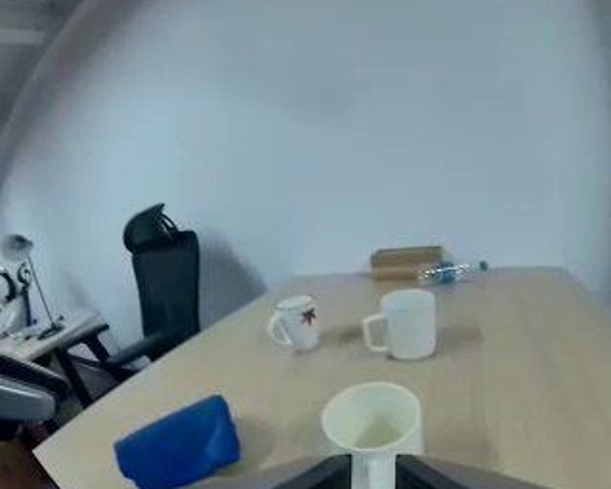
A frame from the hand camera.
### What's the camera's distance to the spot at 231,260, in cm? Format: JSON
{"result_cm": 132.5}

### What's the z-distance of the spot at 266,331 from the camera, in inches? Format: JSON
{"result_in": 26.5}

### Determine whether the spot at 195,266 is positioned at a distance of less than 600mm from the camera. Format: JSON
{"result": false}

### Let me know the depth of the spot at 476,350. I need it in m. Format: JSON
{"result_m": 0.382}

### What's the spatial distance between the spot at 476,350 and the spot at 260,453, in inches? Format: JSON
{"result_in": 14.0}

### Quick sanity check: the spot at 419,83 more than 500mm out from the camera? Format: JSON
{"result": true}

